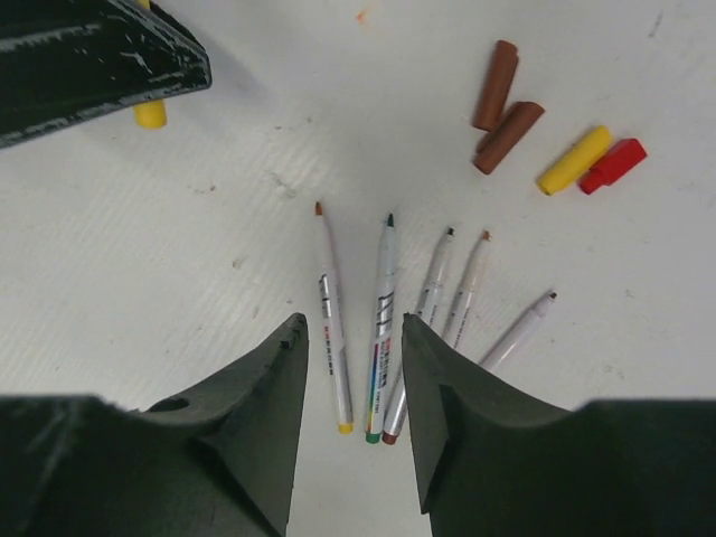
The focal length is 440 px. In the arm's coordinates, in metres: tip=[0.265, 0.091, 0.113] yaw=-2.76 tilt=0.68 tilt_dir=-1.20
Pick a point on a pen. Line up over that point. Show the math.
Pen: at (329, 276)
Going straight down, the gripper lands at: (354, 269)
Gap right in the picture ≈ -0.014 m
Gap up in the picture ≈ -0.004 m
Picture right, in the arm's axes = (cos(yaw), sin(yaw)) = (cos(-2.76), sin(-2.76)) = (-0.928, -0.372)
Picture up, in the arm's axes = (-sin(yaw), cos(yaw)) = (0.372, -0.928)
Move = gap right * picture right + gap up * picture up = -0.014 * (-0.928, -0.372) + (-0.004) * (0.372, -0.928) = (0.012, 0.009) m
New position = tip + move = (0.265, 0.091) + (0.012, 0.009) = (0.277, 0.100) m
Length of the move = sqrt(0.012^2 + 0.009^2) = 0.015 m
Lined up before moving (within 0.02 m)? 0.015 < 0.02, so yes
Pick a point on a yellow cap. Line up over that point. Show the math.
Yellow cap: at (593, 148)
Going straight down, the gripper lands at: (354, 269)
Gap right in the picture ≈ 0.122 m
Gap up in the picture ≈ 0.066 m
Picture right, in the arm's axes = (cos(yaw), sin(yaw)) = (cos(-2.76), sin(-2.76)) = (-0.928, -0.372)
Picture up, in the arm's axes = (-sin(yaw), cos(yaw)) = (0.372, -0.928)
Move = gap right * picture right + gap up * picture up = 0.122 * (-0.928, -0.372) + 0.066 * (0.372, -0.928) = (-0.089, -0.107) m
New position = tip + move = (0.265, 0.091) + (-0.089, -0.107) = (0.176, -0.016) m
Length of the move = sqrt((-0.089)^2 + (-0.107)^2) = 0.139 m
Lined up before moving (within 0.02 m)? 0.139 >= 0.02, so no
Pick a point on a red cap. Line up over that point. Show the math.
Red cap: at (628, 153)
Going straight down, the gripper lands at: (354, 269)
Gap right in the picture ≈ 0.141 m
Gap up in the picture ≈ 0.063 m
Picture right, in the arm's axes = (cos(yaw), sin(yaw)) = (cos(-2.76), sin(-2.76)) = (-0.928, -0.372)
Picture up, in the arm's axes = (-sin(yaw), cos(yaw)) = (0.372, -0.928)
Move = gap right * picture right + gap up * picture up = 0.141 * (-0.928, -0.372) + 0.063 * (0.372, -0.928) = (-0.107, -0.111) m
New position = tip + move = (0.265, 0.091) + (-0.107, -0.111) = (0.158, -0.020) m
Length of the move = sqrt((-0.107)^2 + (-0.111)^2) = 0.154 m
Lined up before moving (within 0.02 m)? 0.154 >= 0.02, so no
